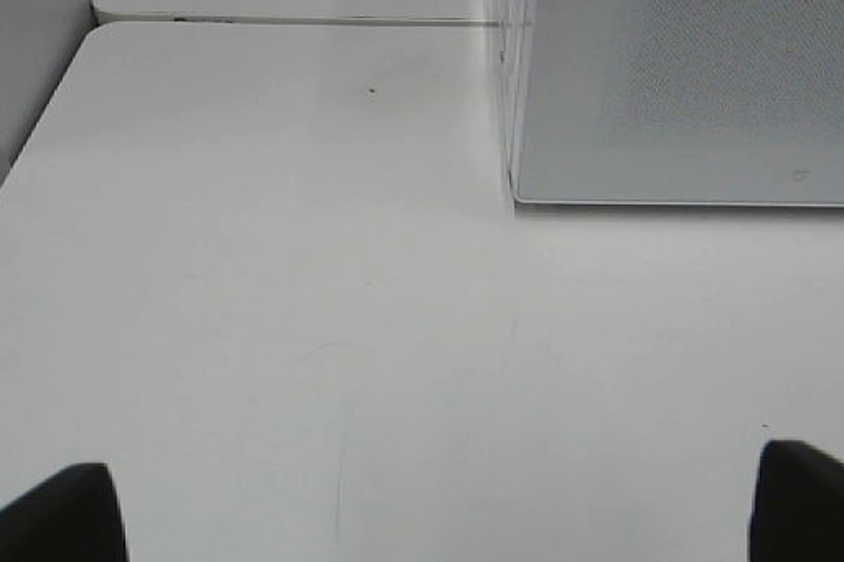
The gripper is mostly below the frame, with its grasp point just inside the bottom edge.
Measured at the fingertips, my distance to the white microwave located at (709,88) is 42 centimeters.
